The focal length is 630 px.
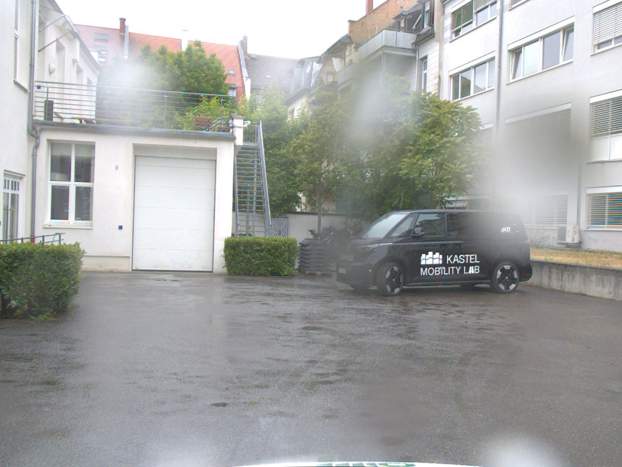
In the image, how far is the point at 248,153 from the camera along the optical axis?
1054 inches

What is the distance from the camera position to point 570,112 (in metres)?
23.3

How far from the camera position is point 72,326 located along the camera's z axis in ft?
26.6

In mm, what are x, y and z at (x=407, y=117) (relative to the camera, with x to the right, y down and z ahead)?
(4651, -5323, 30123)

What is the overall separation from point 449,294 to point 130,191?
395 inches

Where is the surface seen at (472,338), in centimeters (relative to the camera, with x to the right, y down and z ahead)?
(219, 136, 844)

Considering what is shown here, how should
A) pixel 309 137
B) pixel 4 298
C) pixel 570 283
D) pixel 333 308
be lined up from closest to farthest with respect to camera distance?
pixel 4 298
pixel 333 308
pixel 570 283
pixel 309 137

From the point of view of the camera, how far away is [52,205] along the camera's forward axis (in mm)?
18736

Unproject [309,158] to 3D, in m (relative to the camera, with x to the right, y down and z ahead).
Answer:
(-0.08, -3.17, 27.91)

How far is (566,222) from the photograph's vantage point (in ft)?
73.8

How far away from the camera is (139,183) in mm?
19472

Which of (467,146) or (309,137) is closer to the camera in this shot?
(467,146)

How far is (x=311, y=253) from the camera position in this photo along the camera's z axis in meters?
18.0

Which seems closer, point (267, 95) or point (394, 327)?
point (394, 327)

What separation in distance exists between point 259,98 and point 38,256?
23.5m

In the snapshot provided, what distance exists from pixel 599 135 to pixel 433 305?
44.9ft

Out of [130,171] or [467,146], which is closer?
[130,171]

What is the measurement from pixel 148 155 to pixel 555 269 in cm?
1220

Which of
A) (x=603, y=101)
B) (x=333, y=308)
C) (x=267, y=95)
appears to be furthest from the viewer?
(x=267, y=95)

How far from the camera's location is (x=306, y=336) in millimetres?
7937

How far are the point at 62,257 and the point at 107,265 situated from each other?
10005 millimetres

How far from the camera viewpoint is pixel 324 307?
10.7 meters

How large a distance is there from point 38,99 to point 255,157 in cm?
1320
